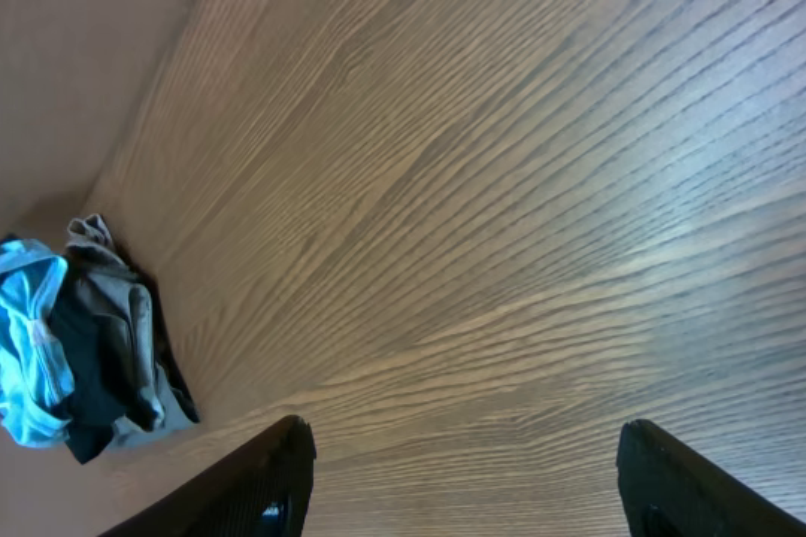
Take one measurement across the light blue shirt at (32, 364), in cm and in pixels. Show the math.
Actual size ≈ 24.4 cm
Edge pixels: (32, 240), (32, 446)
Size in pixels = 446 − 240 = 206 px
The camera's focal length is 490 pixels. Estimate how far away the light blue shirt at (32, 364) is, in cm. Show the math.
Distance from the camera = focal length × actual size ÷ size in pixels = 490 × 24.4 ÷ 206 = 58.0 cm
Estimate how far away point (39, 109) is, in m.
0.498
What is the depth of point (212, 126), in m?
0.473
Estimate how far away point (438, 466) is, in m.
0.385
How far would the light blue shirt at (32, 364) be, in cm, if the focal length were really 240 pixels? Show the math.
Distance from the camera = focal length × actual size ÷ size in pixels = 240 × 24.4 ÷ 206 = 28.4 cm
